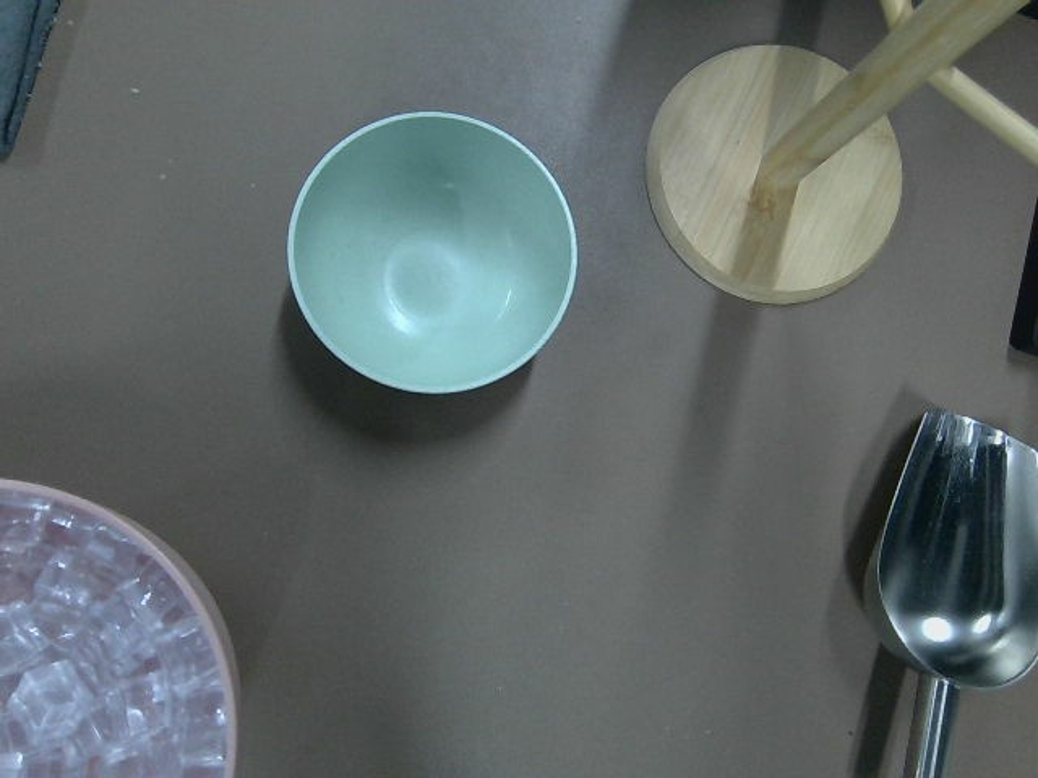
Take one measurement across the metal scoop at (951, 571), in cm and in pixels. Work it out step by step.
Actual size ≈ 16.2 cm
Edges: (951, 414), (951, 725)
Apparent size = 725 - 414 = 311 px
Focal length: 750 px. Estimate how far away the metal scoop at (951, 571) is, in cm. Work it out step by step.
Distance = focal length × actual size / apparent size = 750 × 16.2 / 311 = 39.1 cm
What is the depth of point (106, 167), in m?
0.392
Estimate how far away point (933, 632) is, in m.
0.386
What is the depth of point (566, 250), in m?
0.360
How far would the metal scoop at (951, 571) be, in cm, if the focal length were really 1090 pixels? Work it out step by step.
Distance = focal length × actual size / apparent size = 1090 × 16.2 / 311 = 56.8 cm
